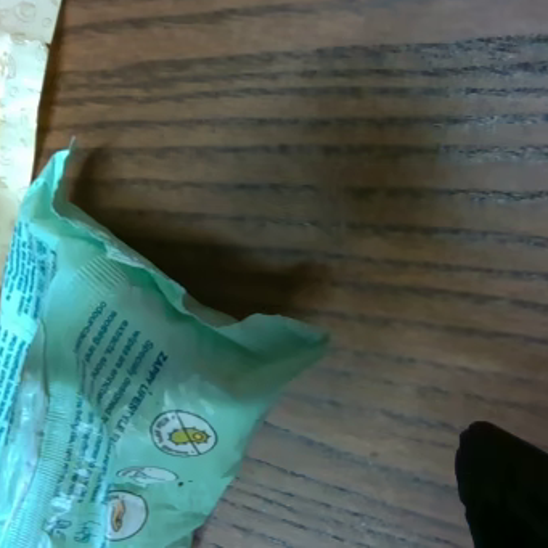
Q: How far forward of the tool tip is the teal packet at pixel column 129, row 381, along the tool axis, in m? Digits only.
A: 0.008
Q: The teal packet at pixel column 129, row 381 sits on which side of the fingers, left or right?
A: left
